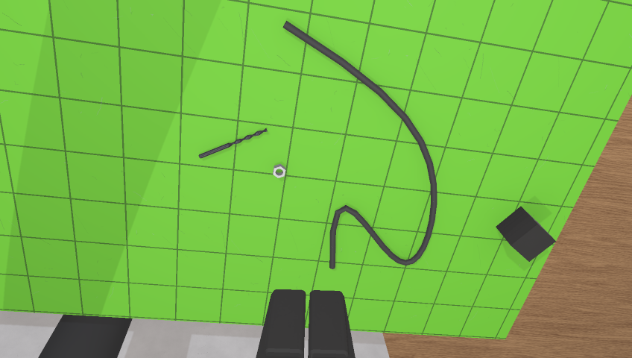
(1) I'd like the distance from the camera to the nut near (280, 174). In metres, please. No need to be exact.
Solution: 0.35 m
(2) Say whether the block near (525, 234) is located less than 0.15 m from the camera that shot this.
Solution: No
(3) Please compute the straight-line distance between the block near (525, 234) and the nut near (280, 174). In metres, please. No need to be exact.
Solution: 0.22 m
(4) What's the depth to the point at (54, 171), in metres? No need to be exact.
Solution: 0.34 m
